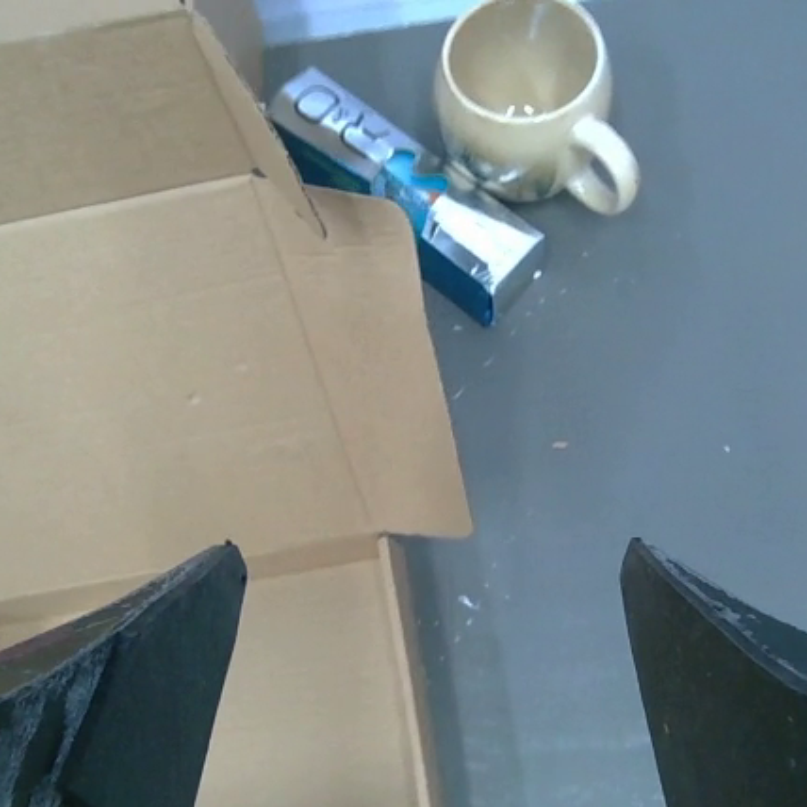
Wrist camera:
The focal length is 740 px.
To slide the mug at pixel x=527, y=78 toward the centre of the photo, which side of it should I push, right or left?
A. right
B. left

A.

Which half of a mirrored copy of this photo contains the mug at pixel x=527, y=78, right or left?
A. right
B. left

B.

